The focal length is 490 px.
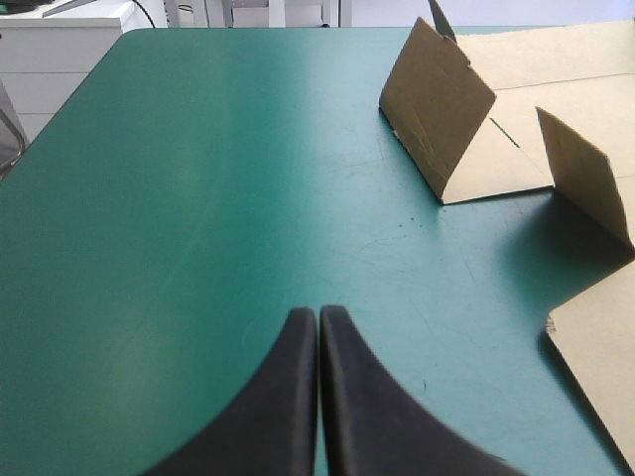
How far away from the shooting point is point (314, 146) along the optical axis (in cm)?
49.4

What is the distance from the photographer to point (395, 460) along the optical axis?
0.06 m

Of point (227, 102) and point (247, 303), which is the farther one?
point (227, 102)

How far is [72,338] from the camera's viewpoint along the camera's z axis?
32.5cm

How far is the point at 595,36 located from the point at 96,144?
2.178ft

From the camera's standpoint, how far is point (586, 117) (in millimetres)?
528

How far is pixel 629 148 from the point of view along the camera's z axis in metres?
0.48

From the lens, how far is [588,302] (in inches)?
13.42

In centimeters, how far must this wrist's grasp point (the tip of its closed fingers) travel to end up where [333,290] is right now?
23.5

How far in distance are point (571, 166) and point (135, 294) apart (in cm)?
35.2

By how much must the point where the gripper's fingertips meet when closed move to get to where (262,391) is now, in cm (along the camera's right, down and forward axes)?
(-1.0, -0.3, -4.0)

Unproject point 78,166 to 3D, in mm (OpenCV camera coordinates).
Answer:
(-224, -45, 472)

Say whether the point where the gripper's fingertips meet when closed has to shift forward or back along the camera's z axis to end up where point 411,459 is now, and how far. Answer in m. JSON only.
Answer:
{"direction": "back", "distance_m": 0.060}

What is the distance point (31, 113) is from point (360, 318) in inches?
61.62

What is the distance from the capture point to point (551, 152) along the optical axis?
420 mm

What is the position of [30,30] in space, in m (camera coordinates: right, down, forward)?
(-0.777, -0.504, 1.360)

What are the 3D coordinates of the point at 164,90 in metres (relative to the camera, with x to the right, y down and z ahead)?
(-0.178, -0.147, 0.588)

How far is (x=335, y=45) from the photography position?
2.237ft

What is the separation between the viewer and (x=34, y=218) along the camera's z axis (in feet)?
1.36

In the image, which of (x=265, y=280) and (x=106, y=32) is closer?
(x=265, y=280)

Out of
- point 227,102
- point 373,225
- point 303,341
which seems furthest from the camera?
point 227,102

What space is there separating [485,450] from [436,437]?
23.7 cm

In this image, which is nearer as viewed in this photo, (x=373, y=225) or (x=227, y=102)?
(x=373, y=225)

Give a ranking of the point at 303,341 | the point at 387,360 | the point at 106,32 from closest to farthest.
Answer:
the point at 303,341 < the point at 387,360 < the point at 106,32

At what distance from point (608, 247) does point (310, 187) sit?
24.4 cm

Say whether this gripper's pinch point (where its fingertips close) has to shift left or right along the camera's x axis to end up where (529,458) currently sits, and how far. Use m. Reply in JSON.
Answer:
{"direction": "right", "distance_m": 0.114}

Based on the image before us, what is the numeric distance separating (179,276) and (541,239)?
282mm
